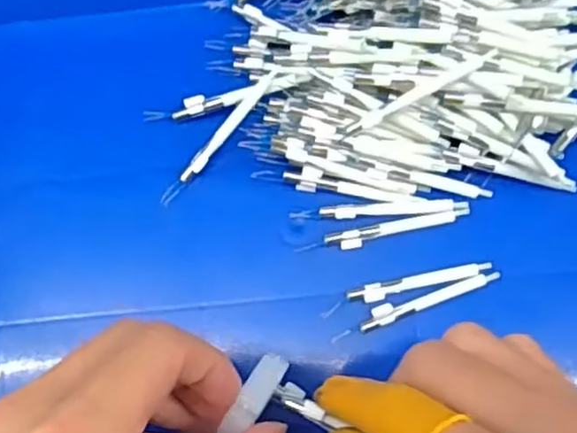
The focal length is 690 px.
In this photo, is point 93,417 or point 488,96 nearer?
point 93,417

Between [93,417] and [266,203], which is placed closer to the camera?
[93,417]

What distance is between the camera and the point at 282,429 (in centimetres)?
23.2

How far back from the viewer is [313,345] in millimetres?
280

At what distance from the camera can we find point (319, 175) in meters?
0.29

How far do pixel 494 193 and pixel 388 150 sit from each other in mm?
52

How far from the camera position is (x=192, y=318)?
0.912 feet

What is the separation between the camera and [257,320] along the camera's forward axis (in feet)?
0.92

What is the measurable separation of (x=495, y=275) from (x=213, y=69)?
0.15 meters

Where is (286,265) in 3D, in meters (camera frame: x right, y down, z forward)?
(-0.001, 0.021, 0.289)

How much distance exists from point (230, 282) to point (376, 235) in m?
0.06

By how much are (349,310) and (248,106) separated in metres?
0.09

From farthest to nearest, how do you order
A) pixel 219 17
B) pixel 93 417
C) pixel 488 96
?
pixel 219 17, pixel 488 96, pixel 93 417

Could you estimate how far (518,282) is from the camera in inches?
11.67

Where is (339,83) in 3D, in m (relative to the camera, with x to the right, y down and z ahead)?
(0.019, -0.050, 0.284)

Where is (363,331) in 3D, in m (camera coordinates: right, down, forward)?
(0.030, 0.048, 0.283)

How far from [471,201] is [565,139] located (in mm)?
43

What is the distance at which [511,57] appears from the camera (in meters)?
0.29

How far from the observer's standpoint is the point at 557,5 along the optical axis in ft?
1.00

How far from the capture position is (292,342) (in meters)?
0.28

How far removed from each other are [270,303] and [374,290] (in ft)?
0.14

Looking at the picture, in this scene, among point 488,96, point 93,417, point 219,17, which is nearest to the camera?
point 93,417
